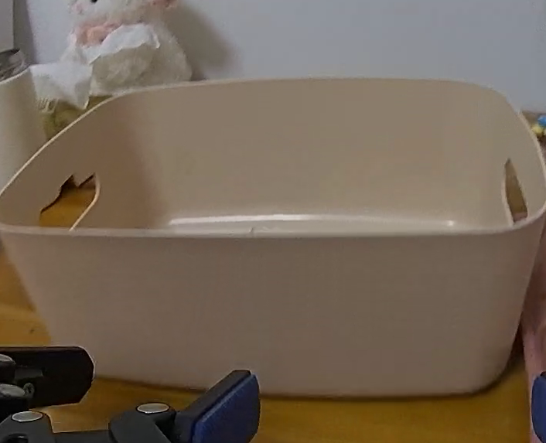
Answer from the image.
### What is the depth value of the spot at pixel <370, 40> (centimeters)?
66 centimeters

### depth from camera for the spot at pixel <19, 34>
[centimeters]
80 centimeters

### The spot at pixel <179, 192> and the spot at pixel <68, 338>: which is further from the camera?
the spot at pixel <179, 192>

